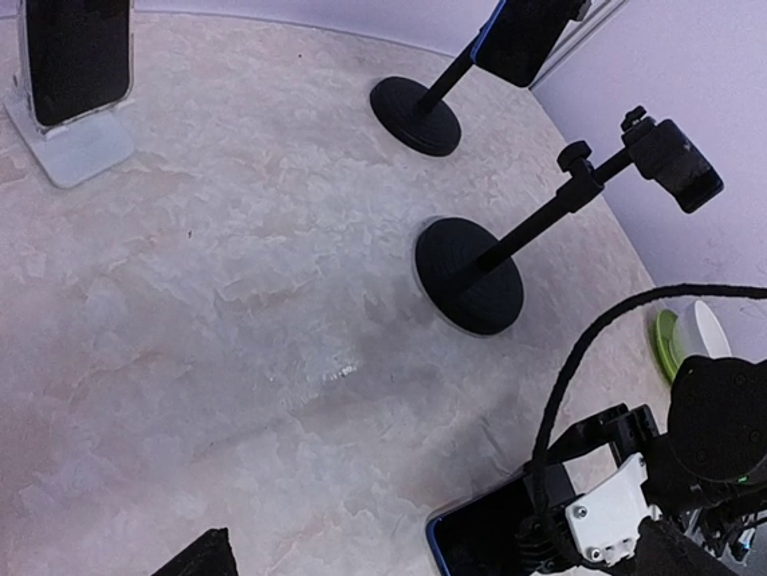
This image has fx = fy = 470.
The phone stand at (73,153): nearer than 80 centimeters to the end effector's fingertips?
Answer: Yes.
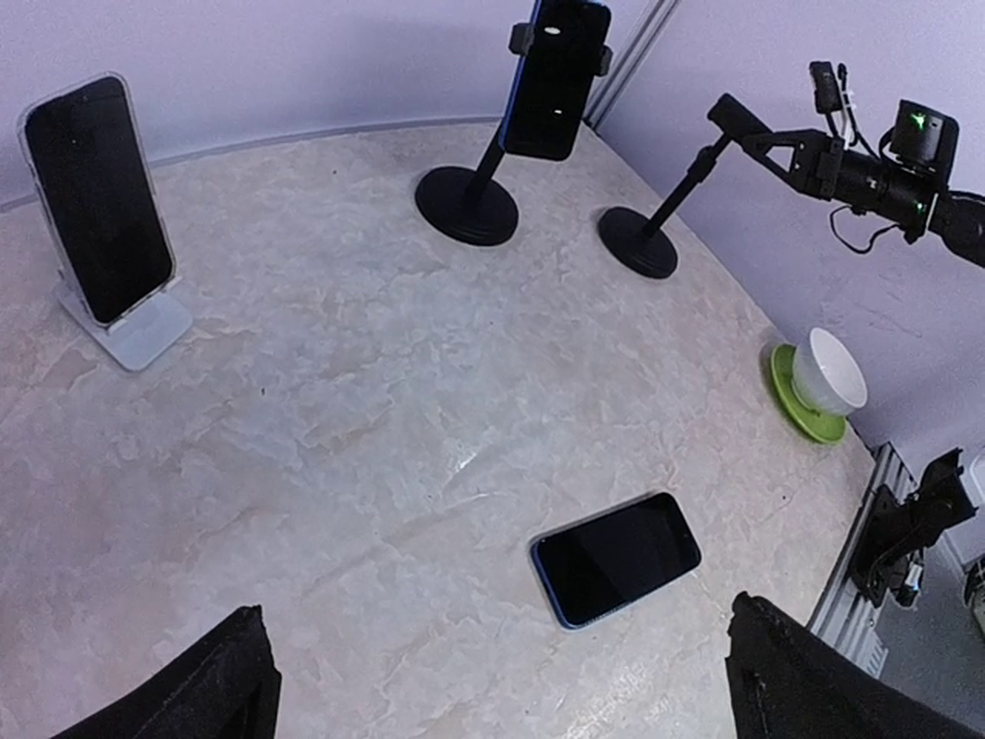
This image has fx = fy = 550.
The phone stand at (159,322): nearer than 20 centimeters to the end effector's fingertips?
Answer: No.
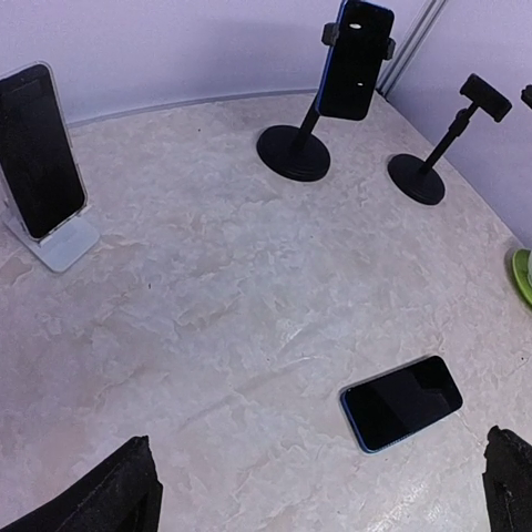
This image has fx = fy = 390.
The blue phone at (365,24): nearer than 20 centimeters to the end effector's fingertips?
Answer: No.
